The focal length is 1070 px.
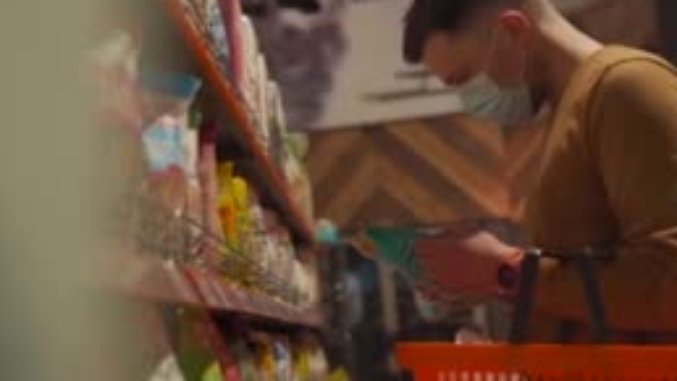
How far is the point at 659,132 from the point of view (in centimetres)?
159

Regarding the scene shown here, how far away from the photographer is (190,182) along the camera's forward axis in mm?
1539

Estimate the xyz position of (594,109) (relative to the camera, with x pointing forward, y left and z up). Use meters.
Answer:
(1.67, -0.38, 0.12)

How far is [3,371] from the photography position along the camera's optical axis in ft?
1.38

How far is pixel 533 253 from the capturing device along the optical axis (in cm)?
162

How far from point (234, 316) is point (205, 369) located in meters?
0.71

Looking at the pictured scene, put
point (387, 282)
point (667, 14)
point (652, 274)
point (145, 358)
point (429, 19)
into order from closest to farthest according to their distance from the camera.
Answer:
1. point (145, 358)
2. point (652, 274)
3. point (429, 19)
4. point (667, 14)
5. point (387, 282)

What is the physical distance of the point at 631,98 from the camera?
5.28 ft

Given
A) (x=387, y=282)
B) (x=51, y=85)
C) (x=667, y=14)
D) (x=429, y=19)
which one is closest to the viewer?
(x=51, y=85)

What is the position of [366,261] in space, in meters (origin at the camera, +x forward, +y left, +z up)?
(9.27, -0.23, -0.61)

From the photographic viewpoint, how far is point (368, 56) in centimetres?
829

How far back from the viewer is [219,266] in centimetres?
175

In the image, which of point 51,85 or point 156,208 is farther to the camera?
point 156,208

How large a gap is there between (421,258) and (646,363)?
38 cm

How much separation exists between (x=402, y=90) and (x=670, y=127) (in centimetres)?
669

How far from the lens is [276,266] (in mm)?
2810

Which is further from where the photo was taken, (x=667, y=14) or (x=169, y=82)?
(x=667, y=14)

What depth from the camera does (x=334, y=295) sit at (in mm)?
6711

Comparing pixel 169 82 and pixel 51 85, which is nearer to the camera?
pixel 51 85

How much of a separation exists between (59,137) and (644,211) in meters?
1.27

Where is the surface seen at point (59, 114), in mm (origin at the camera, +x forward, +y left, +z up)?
(463, 122, 33)

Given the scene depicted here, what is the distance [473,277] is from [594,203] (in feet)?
0.73

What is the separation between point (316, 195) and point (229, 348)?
302 inches
